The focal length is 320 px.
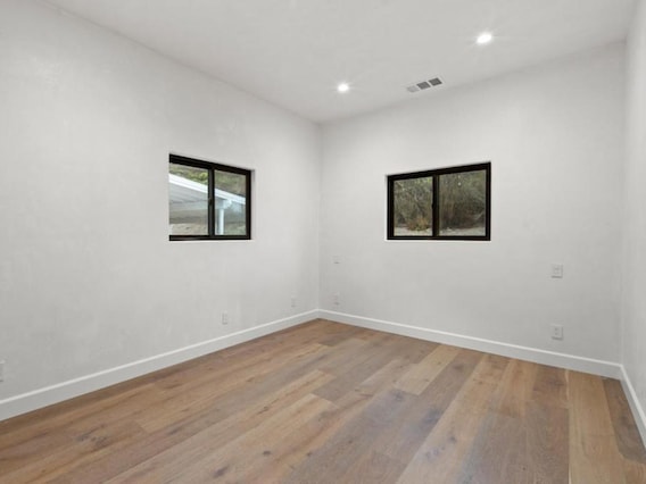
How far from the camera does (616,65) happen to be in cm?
265

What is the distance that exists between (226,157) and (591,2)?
3390mm

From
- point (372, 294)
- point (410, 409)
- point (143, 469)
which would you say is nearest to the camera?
point (143, 469)

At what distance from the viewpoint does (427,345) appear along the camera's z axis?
355cm

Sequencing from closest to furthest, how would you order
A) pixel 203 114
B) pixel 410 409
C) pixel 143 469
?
1. pixel 143 469
2. pixel 410 409
3. pixel 203 114

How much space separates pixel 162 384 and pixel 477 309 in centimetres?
313

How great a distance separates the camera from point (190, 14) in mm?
2485

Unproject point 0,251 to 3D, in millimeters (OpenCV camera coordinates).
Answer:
(-2164, 65, 2242)

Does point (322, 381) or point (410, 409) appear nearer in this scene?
point (410, 409)

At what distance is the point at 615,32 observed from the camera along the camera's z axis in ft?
8.26

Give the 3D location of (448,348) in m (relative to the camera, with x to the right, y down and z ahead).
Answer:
(1.40, 1.18, 3.47)

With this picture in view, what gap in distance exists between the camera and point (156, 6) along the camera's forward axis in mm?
2417

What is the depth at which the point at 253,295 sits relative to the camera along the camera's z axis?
153 inches

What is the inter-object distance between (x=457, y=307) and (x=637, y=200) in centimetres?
186

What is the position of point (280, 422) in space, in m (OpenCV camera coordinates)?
(-0.28, 1.20, 2.14)

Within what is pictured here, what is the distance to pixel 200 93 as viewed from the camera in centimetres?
333

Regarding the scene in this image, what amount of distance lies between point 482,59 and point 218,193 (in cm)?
302

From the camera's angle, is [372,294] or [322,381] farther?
[372,294]

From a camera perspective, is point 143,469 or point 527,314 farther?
point 527,314

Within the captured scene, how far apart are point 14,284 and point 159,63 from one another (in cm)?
218

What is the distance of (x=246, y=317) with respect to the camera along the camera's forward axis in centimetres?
381

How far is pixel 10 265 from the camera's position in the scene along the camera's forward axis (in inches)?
89.9

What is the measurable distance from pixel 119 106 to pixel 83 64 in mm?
349
